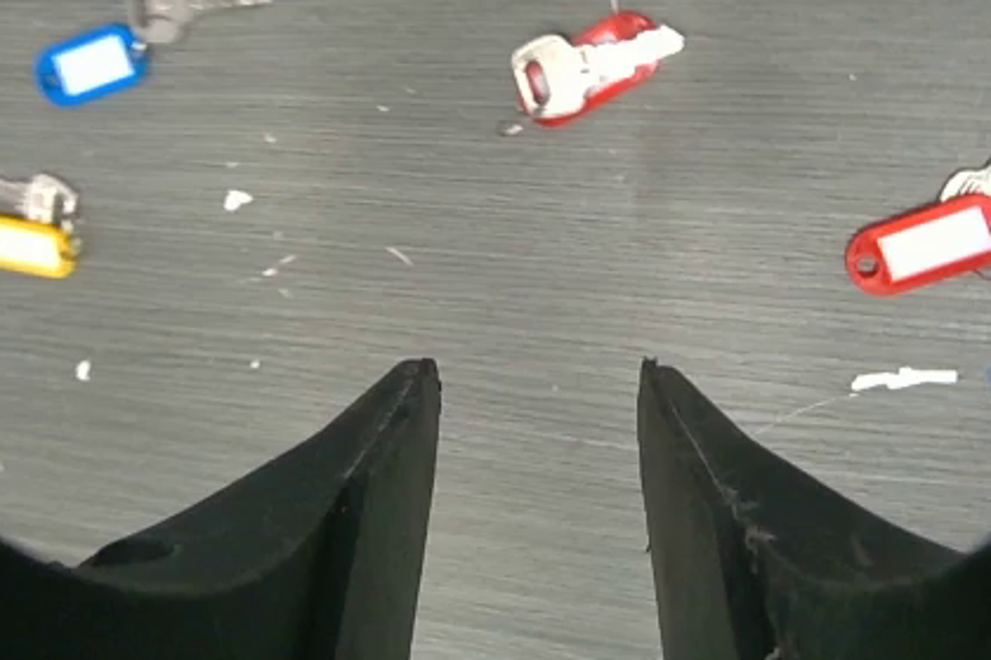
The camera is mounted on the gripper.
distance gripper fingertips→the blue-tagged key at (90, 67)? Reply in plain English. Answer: The blue-tagged key at (90, 67) is 0.256 meters away.
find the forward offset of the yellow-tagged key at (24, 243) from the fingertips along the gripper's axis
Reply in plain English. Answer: 0.151 meters more.
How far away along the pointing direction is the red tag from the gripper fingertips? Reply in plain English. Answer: That'd be 0.154 meters.
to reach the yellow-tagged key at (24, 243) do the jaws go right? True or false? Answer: false
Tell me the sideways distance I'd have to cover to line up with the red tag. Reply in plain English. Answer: For the red tag: 0.025 meters to the right.
